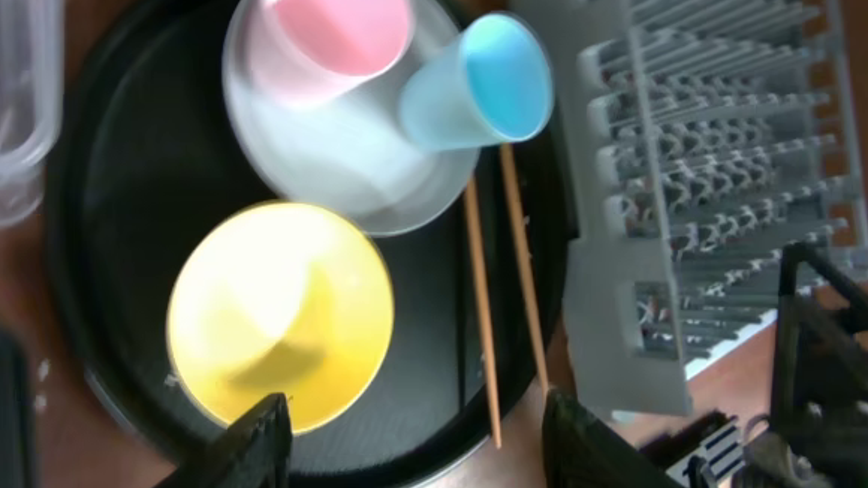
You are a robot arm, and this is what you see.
Question: How far are the gripper fingertips from the yellow bowl @ column 280, row 301? No need to be exact.
Answer: 22 cm

